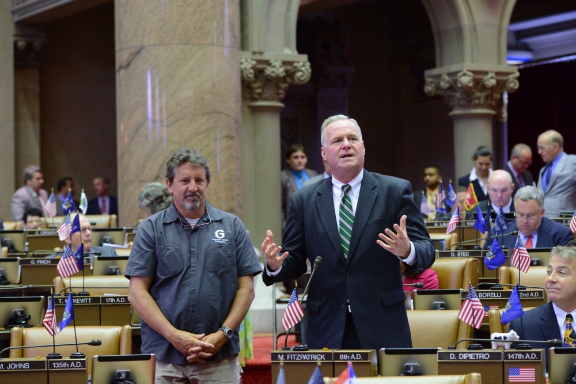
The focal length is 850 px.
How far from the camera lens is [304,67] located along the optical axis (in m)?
9.01

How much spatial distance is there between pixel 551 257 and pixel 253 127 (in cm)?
544

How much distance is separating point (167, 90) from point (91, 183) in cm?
638

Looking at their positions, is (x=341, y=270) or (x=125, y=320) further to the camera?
(x=125, y=320)

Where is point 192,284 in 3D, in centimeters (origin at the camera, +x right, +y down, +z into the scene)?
(-37, 36, 333)

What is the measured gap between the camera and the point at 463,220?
6801mm

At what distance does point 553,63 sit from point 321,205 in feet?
40.4

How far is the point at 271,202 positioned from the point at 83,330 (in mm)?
5083

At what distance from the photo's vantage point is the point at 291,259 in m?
3.29

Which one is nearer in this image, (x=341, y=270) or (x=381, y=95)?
(x=341, y=270)

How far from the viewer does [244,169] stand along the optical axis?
902 cm

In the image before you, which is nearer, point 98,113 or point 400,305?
point 400,305

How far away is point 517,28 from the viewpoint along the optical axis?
563 inches

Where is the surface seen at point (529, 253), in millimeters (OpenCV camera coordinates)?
(1518, 383, 5336)

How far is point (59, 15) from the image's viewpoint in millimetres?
11828

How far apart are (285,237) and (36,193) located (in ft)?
24.1

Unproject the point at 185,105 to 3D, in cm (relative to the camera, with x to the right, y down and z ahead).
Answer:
(-87, -74, 722)

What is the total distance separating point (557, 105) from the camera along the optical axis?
14703 mm

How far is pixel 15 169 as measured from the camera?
12.2 meters

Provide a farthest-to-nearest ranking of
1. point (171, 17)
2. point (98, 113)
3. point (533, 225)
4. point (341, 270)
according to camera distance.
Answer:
point (98, 113)
point (171, 17)
point (533, 225)
point (341, 270)

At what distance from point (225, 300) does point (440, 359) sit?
0.88 meters

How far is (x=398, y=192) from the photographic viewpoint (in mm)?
3230

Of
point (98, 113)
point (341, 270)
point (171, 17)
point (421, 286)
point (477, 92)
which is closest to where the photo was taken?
point (341, 270)
